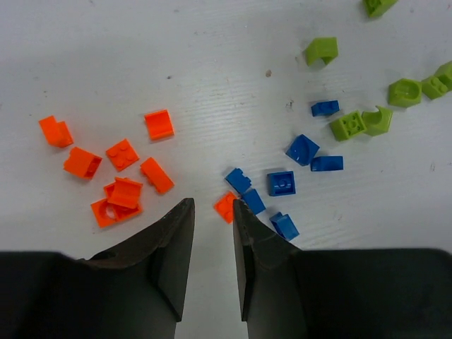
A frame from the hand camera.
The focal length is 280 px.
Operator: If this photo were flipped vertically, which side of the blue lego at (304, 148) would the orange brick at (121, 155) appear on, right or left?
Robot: left
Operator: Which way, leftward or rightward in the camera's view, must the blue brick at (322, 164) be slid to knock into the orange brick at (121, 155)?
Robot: leftward
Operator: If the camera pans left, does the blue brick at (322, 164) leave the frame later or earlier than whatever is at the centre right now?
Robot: earlier
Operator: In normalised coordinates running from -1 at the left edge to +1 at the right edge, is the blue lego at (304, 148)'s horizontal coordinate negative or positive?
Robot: positive
